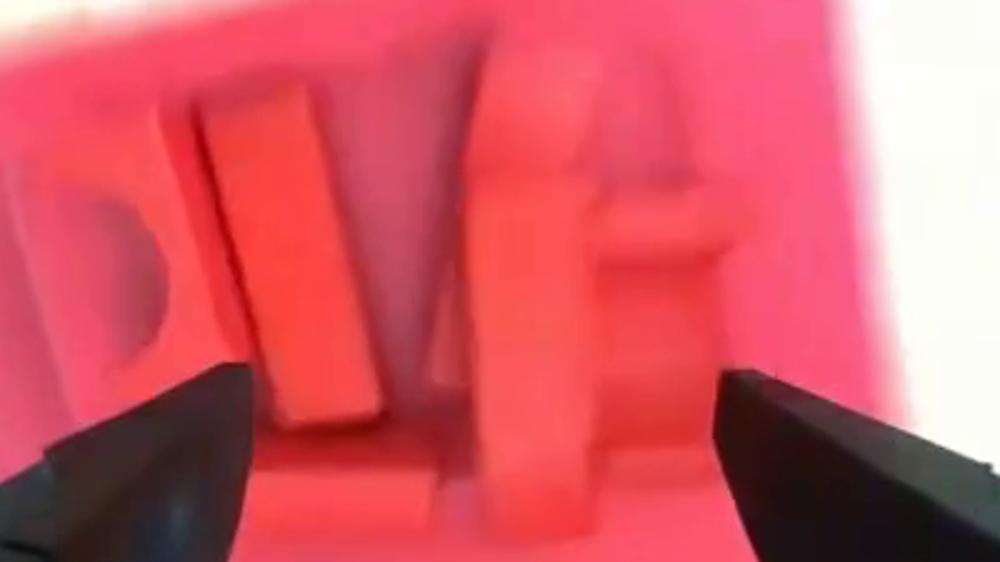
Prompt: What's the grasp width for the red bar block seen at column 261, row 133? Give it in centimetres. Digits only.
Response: 2.3

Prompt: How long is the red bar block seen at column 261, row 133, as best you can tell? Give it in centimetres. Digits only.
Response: 7.1

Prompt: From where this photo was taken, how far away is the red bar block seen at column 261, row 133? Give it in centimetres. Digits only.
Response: 16.9

